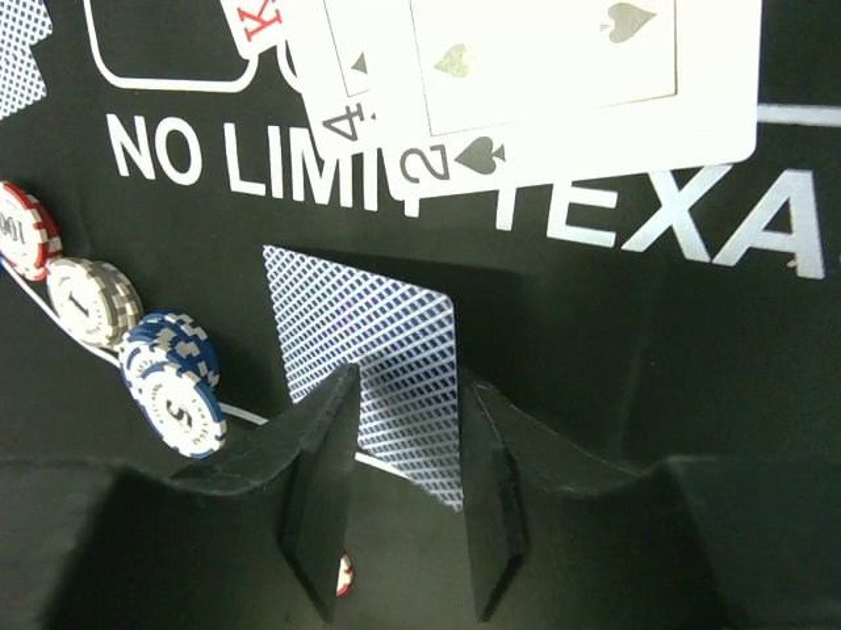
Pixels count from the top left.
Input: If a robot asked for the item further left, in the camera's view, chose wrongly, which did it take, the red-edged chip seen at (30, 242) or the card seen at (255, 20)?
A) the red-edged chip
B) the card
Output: B
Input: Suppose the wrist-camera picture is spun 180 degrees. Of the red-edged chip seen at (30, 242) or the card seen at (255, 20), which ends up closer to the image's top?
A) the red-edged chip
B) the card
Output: A
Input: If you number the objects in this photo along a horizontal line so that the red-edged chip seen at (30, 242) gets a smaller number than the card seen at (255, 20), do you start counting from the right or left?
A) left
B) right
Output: A
